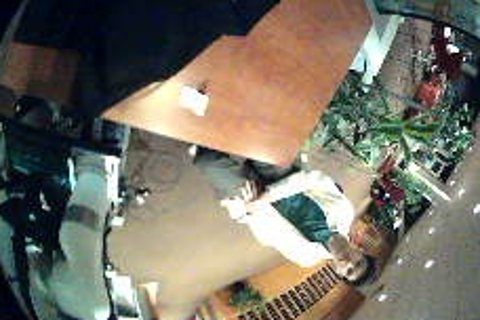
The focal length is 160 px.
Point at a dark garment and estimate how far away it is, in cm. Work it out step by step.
Position in the image: (300, 209)
Endpoints: (296, 226), (317, 205)
Size in the image = √((317 − 296)² + (226 − 205)²) = 30 px
Real size ≈ 16.0 cm
Distance from the camera = focal length × real size ÷ size in the image = 160 × 16.0 ÷ 30 = 85.3 cm
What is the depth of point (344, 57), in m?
0.40
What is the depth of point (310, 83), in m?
0.39
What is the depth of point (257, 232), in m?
0.87
